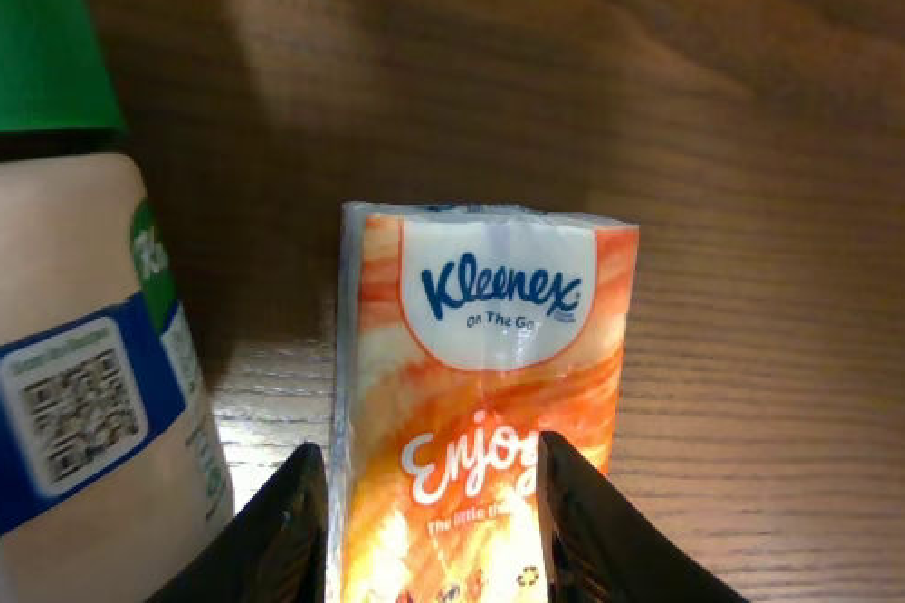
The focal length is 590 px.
What's the planar correction from the current tool axis to the jar near column 38, row 478?
A: left by 36mm and down by 30mm
B: right by 36mm and up by 30mm
C: right by 36mm and down by 30mm
D: left by 36mm and up by 30mm
D
